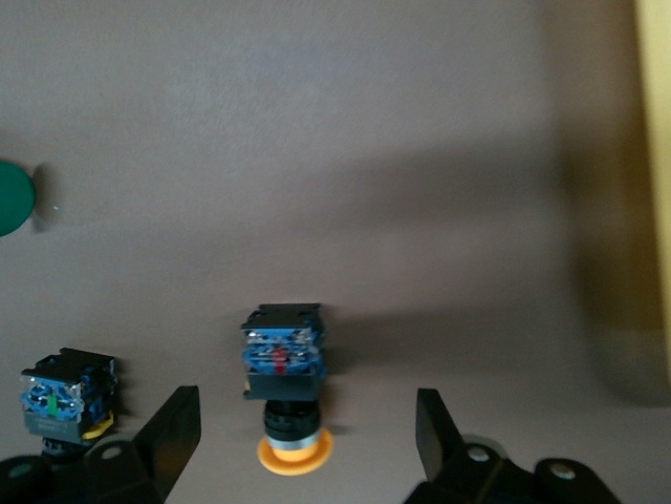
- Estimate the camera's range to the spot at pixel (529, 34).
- Its depth is about 6.4 in.
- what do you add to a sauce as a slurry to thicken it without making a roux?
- cornstarch mixed with cold water
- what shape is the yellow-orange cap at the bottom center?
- round, like a disc
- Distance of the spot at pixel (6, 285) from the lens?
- Maybe 9.1 in.
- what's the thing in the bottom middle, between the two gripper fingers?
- a push button switch
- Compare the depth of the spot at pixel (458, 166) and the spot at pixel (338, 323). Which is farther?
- The spot at pixel (338, 323), by depth.
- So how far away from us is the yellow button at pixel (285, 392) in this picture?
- Roughly 7.6 in from the viewpoint.
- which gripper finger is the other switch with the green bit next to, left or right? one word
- left
